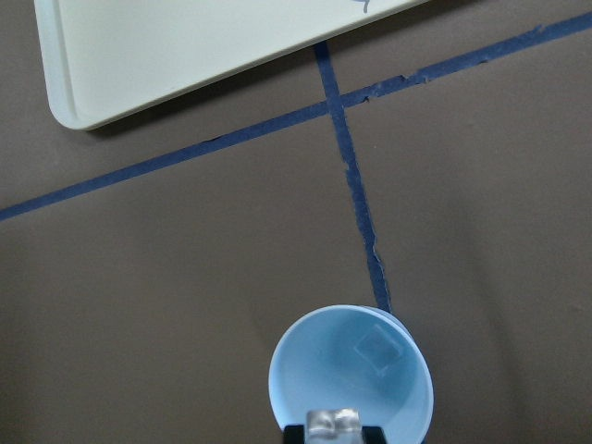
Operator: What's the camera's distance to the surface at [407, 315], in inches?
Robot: 10.7 inches
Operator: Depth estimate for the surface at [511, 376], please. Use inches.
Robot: 10.0 inches
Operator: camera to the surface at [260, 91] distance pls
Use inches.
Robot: 12.3 inches
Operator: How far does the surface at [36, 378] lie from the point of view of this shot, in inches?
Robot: 13.7 inches
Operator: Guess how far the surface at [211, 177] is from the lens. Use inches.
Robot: 12.6 inches
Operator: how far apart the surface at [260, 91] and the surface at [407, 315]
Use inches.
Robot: 7.4 inches
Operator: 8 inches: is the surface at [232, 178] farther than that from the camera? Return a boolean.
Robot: true
